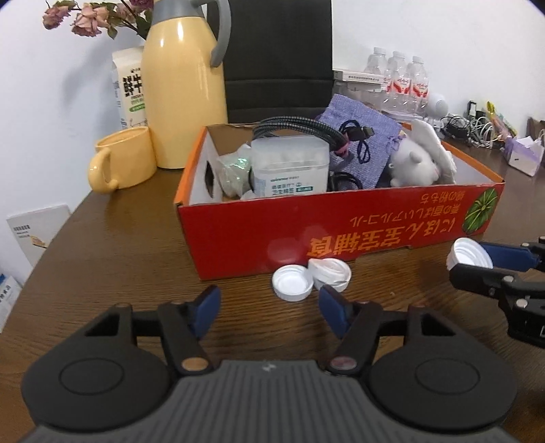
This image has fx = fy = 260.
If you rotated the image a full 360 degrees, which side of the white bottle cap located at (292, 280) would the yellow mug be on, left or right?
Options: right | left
left
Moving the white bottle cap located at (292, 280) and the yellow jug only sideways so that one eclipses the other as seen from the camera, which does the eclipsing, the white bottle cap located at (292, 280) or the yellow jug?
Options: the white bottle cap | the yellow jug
the white bottle cap
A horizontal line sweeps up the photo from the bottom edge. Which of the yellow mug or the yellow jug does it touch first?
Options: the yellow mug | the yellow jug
the yellow mug
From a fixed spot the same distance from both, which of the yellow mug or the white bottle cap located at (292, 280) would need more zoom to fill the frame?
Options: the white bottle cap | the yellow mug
the white bottle cap
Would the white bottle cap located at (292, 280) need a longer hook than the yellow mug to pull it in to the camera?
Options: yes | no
no
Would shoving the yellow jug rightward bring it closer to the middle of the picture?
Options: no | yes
yes
